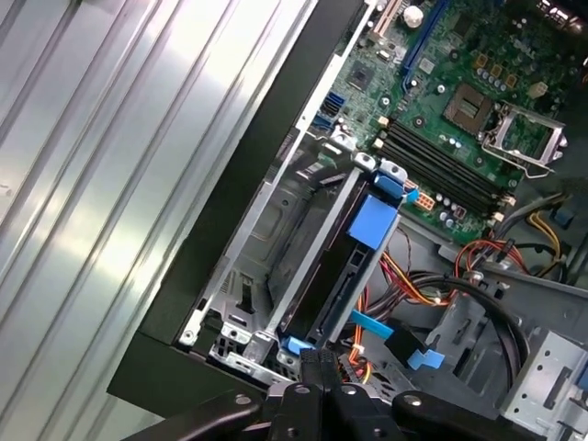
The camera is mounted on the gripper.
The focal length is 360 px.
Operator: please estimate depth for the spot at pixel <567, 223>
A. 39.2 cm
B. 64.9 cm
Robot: A.
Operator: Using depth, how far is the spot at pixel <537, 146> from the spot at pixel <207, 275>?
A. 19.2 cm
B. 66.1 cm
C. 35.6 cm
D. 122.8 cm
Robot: C.
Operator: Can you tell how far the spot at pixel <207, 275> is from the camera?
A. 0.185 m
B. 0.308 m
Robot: A.
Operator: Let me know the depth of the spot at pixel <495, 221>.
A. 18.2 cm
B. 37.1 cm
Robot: B.
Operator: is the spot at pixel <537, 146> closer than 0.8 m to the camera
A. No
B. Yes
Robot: B.
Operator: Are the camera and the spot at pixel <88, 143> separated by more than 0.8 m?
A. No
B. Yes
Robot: A.
